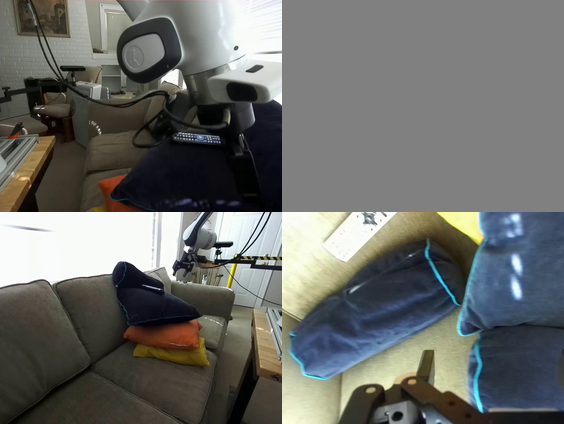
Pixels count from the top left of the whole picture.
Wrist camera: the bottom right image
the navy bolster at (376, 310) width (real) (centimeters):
18
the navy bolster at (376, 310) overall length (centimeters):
43
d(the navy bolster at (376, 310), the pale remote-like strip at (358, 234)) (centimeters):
16
